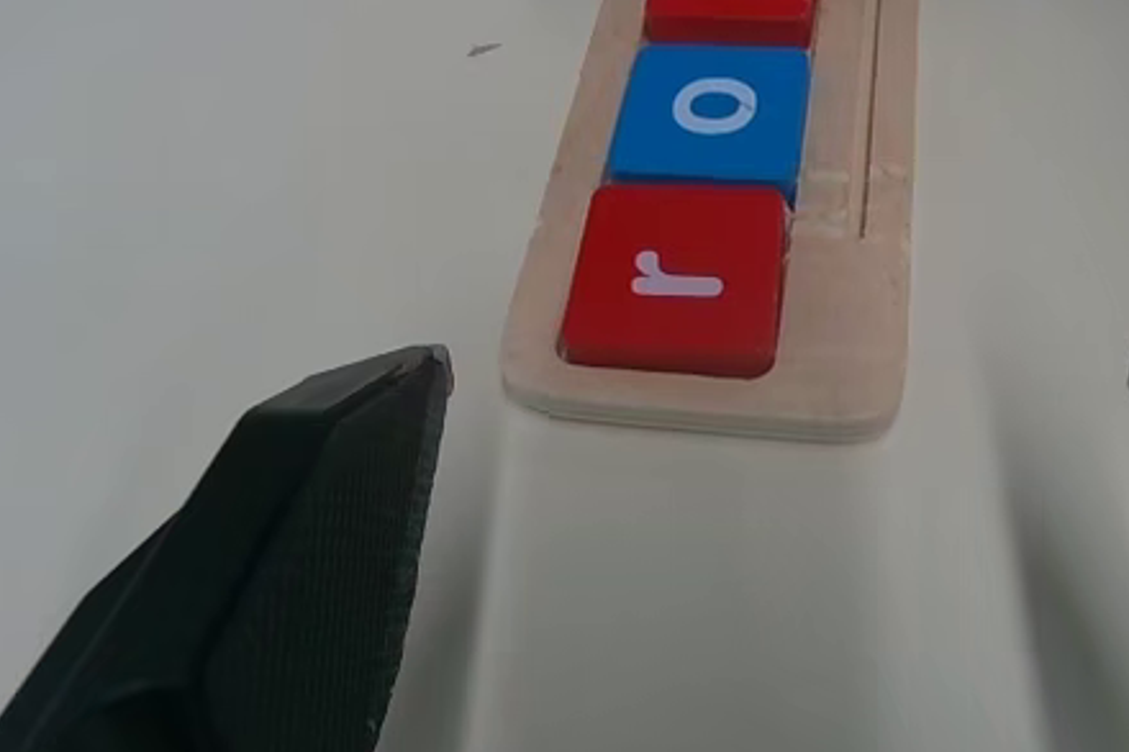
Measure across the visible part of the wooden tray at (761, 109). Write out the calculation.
True size ≈ 5.4 cm
Edge pixels: (573, 103), (912, 114)
Size in pixels = √((912 - 573)² + (114 - 103)²) = 339 px
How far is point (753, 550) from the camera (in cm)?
12.5
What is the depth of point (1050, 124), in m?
0.163
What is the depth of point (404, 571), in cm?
9.2
